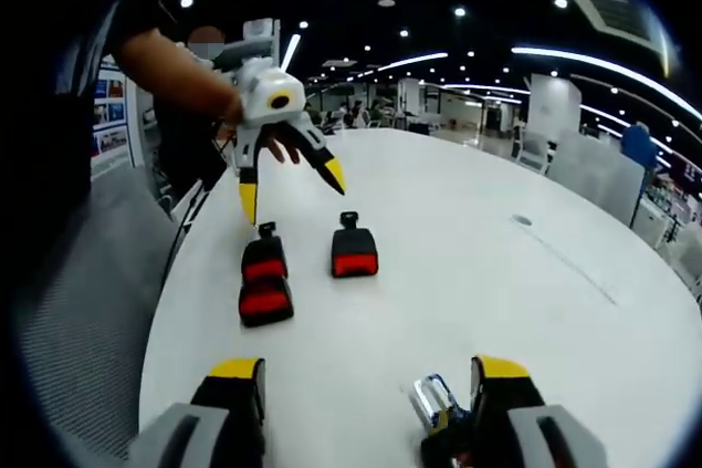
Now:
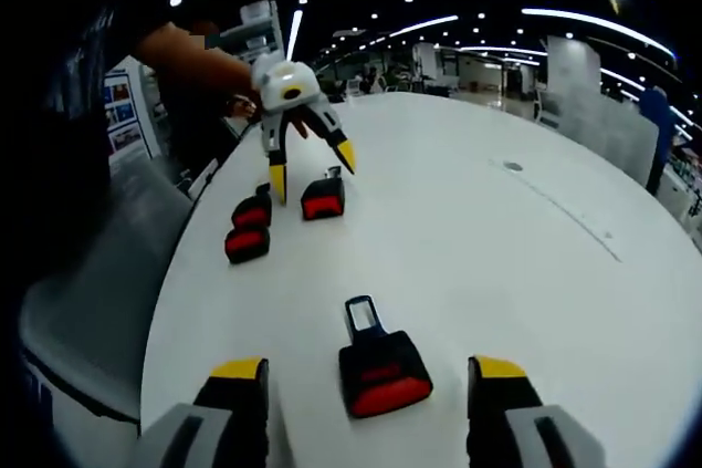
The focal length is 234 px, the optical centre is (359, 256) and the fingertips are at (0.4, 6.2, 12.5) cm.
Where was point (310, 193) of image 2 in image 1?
[337, 249]
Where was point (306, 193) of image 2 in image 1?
[334, 249]
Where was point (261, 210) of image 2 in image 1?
[278, 262]
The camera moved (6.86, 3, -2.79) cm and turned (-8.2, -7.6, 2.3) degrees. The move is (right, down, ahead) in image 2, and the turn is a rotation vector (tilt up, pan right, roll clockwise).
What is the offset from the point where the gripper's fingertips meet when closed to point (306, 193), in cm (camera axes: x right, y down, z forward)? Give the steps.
Same point in image 1: (334, 249)
Lens distortion: small
Corrected for the turn = (334, 249) rotated by (8.2, 7.6, -2.3) degrees = (364, 216)
Parallax in x = 364 − 306 = 58 px
Pixels from centre = 364 − 359 = 5 px
Depth = (focal length × move right − pixels from centre × move ahead) / parallax = (234 × 6.86 − 5 × (-2.79)) / 58 = (1605.24 − (-13.95)) / 58 = 1619.19 / 58 = 27.9 cm
Right of the camera ≈ -6.6 cm
Down from the camera ≈ -8.0 cm
From the fingertips = (right, down, depth) − fingertips = (-6.6, -8.0, 27.9) − (0.4, 6.2, 12.5) = (-7.0, -14.2, 15.4) cm
Between the fingers? no
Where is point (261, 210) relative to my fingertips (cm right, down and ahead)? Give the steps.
Same point in image 1: (278, 262)
Lens distortion: too large to triangulate
Estimated depth ≈ 26.9 cm
Right of the camera ≈ -12.2 cm
Down from the camera ≈ -5.8 cm
From the fingertips = (right, down, depth) − fingertips = (-12.2, -5.8, 26.9) − (0.4, 6.2, 12.5) = (-12.6, -12.0, 14.4) cm
Between the fingers? no
